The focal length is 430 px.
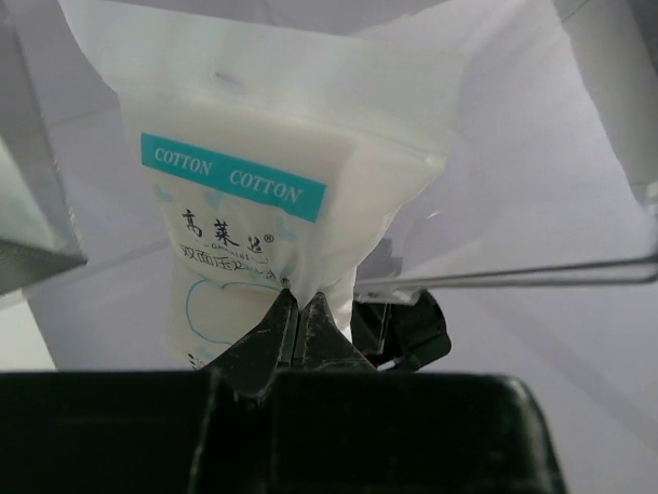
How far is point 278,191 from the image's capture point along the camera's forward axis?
130 mm

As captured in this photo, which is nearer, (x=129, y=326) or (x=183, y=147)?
(x=183, y=147)

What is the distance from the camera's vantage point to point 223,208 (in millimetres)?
139

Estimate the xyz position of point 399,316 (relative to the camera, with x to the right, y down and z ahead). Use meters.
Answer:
(0.068, 0.067, 0.411)

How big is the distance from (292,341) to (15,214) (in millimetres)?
145

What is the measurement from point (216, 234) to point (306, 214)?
36 mm

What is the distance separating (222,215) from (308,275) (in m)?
0.04

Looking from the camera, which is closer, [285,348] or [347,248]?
[285,348]

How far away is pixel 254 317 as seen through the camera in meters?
0.16

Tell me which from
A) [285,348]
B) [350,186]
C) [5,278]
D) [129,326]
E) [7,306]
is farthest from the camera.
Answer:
[129,326]

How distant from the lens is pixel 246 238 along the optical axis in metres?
0.14

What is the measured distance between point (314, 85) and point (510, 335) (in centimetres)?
70.7

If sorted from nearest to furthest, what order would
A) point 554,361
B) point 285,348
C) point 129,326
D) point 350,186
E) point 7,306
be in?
point 285,348 → point 350,186 → point 7,306 → point 129,326 → point 554,361

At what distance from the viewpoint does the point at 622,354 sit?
30.98 inches

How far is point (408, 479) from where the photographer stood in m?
0.03

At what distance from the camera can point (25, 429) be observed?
0.099 feet

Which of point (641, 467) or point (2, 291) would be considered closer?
point (2, 291)

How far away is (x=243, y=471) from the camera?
0.06m

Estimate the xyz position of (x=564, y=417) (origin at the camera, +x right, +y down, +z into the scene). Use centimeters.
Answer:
(41.1, 29.8, 73.9)

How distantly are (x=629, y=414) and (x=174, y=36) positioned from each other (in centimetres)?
96.0

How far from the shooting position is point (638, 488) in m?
0.77

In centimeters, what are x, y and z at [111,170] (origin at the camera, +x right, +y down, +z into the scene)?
(-30.4, -10.7, 58.5)

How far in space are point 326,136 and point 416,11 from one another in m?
0.69
